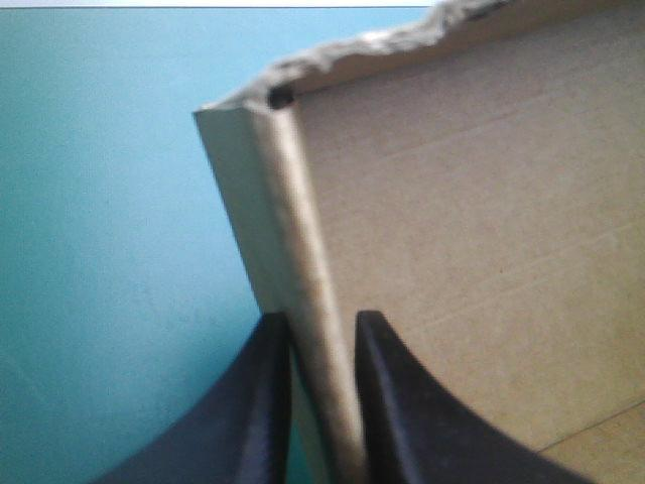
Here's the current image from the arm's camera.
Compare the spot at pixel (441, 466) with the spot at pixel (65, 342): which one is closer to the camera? the spot at pixel (441, 466)
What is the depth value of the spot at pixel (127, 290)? about 35.1 centimetres
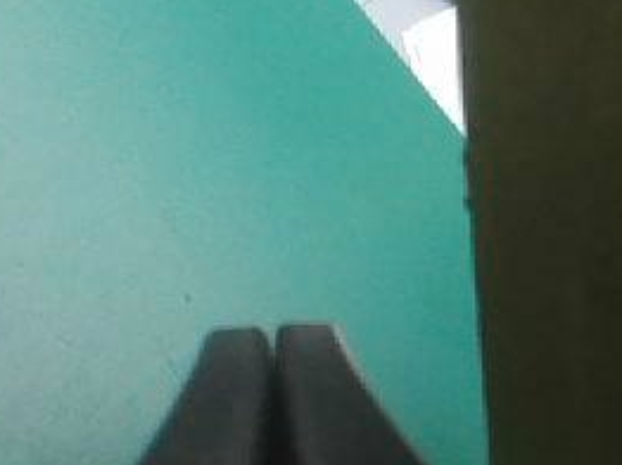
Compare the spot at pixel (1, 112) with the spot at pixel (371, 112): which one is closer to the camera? the spot at pixel (1, 112)
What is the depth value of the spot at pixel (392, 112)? about 76.4 centimetres
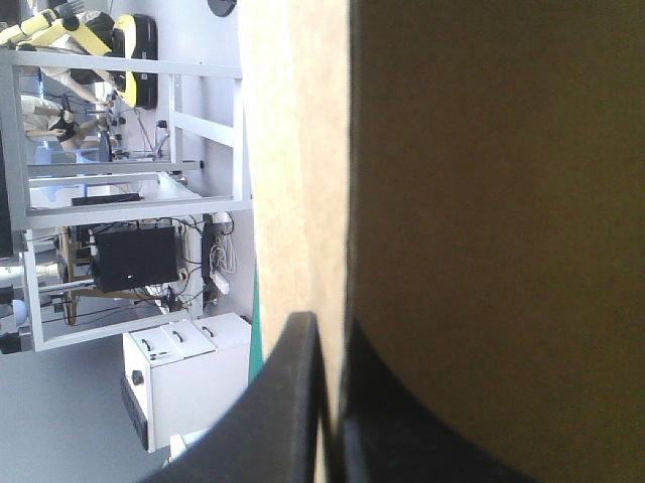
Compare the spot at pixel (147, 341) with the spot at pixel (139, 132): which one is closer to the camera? the spot at pixel (147, 341)
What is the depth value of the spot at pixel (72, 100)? about 397.3 centimetres
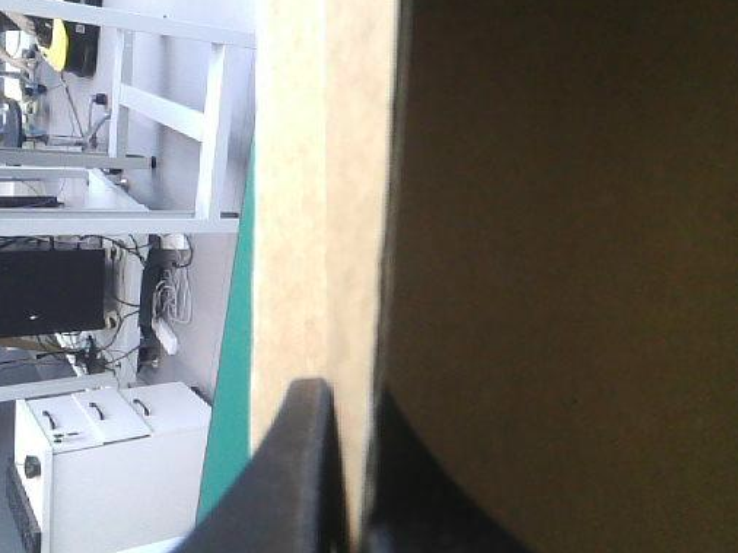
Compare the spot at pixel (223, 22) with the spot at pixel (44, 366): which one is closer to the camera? the spot at pixel (223, 22)
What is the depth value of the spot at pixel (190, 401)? about 245.2 centimetres
